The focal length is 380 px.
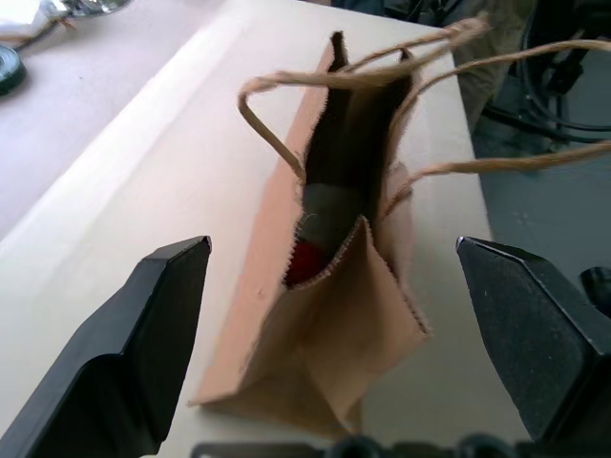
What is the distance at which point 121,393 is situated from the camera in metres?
0.06

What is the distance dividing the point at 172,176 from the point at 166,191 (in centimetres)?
1.9

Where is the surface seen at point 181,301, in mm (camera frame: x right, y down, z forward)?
(-26, 15, 80)

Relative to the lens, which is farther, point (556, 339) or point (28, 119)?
point (28, 119)

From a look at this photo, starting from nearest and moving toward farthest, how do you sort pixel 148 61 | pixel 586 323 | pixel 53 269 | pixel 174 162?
pixel 586 323
pixel 53 269
pixel 174 162
pixel 148 61

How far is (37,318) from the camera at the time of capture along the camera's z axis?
0.24 metres

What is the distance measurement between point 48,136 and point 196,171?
150 mm

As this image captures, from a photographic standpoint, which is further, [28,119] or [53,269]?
[28,119]

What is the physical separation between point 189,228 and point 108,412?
0.26 m

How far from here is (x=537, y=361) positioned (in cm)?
7.0

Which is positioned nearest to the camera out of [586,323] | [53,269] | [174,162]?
[586,323]

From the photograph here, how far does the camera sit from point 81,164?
1.117 feet

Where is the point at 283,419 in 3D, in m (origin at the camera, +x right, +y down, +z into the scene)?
(-0.012, 0.107, 0.213)

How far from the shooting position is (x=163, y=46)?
50.3 cm

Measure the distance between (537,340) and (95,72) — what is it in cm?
51.9

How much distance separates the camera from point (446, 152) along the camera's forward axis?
0.41 meters

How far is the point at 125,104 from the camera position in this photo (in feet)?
1.34

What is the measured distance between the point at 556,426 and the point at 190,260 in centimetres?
7.8

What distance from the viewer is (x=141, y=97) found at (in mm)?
418

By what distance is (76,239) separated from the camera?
0.29m

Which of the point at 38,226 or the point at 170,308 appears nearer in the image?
the point at 170,308

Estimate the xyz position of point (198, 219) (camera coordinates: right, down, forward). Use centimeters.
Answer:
(-9.0, -1.0, 31.8)

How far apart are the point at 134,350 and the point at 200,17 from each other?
0.64 metres
